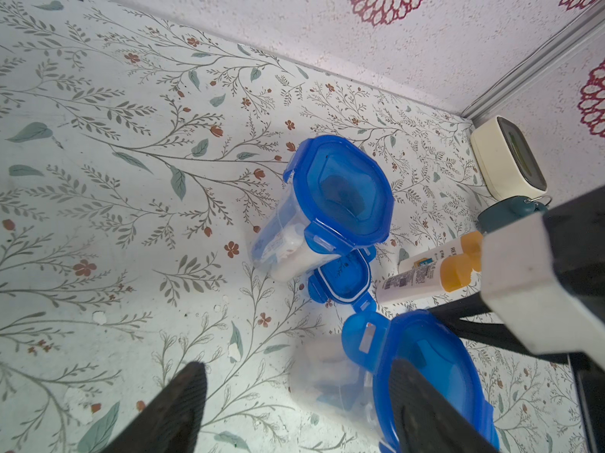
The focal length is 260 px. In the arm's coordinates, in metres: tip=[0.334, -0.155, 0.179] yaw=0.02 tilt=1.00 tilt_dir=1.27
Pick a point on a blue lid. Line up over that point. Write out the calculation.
Blue lid: pixel (344, 195)
Going straight down, the gripper lands at: (221, 366)
Offset right in the image ≈ 0.051 m
Offset up in the image ≈ 0.108 m
Image right, in the arm's axes = (cos(yaw), sin(yaw)) = (cos(0.02), sin(0.02)) = (1.000, 0.020)
Image up, in the arm's axes = (-sin(yaw), cos(yaw)) = (-0.020, 1.000)
Move = offset right × image right + offset up × image up = 0.051 × (1.000, 0.020) + 0.108 × (-0.020, 1.000) = (0.049, 0.109) m
Goal = tip + move = (0.334, -0.155) + (0.049, 0.109) = (0.383, -0.046) m
Length of the move = √(0.049² + 0.109²) = 0.120 m
Lined up already (within 0.02 m)? 0.120 ≥ 0.02, so no
